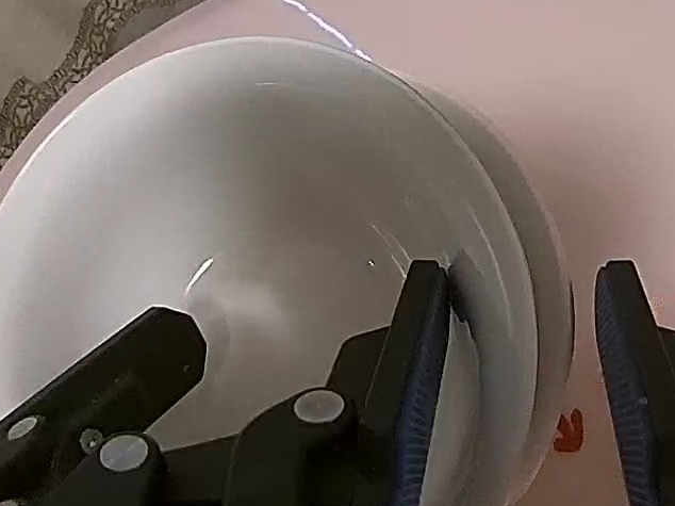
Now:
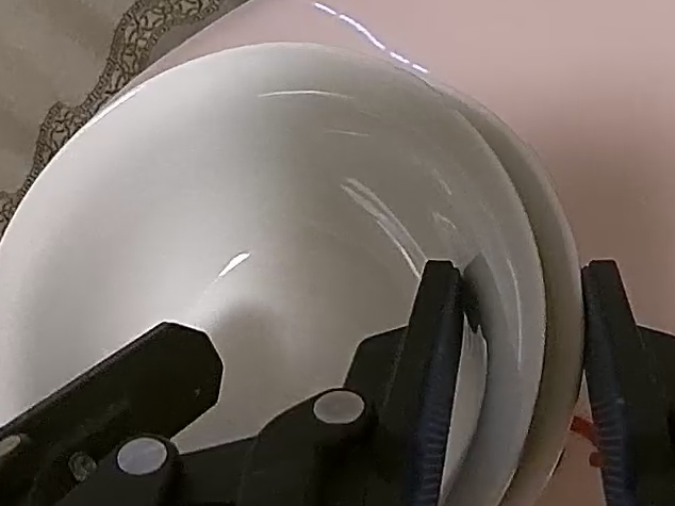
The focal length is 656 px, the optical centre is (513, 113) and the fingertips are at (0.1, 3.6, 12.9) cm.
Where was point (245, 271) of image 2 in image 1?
[227, 265]
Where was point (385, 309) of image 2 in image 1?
[368, 309]
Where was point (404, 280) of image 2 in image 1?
[387, 280]
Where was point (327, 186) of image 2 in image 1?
[309, 183]
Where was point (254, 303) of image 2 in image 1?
[236, 298]
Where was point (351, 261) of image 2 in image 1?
[334, 259]
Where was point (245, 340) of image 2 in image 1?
[226, 335]
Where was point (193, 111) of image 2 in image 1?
[177, 103]
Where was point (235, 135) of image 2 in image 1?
[218, 129]
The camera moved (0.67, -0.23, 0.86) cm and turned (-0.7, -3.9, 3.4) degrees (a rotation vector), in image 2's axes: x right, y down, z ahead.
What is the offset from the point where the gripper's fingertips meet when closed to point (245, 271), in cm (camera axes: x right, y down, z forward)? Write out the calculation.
Same point in image 1: (227, 265)
Lens distortion: significant, but it mostly cancels in the depth
Without the rotation = (227, 265) rotated by (0.7, 3.9, -3.4) degrees = (288, 268)
Disparity in x = 288 - 245 = 43 px
Pixels from centre = 288 - 513 = -225 px
Depth = (focal length * move right - pixels from centre * move ahead) / disparity = (656 * 0.67 - (-225) * 0.86) / 43 = (439.52 - (-193.5)) / 43 = 633.02 / 43 = 14.7 cm
Right of the camera ≈ -6.5 cm
Down from the camera ≈ 3.8 cm
Offset = (right, down, depth) - fingertips = (-6.5, 3.8, 14.7) - (0.1, 3.6, 12.9) = (-6.6, 0.2, 1.8) cm
Is that point where the fingertips would close? no
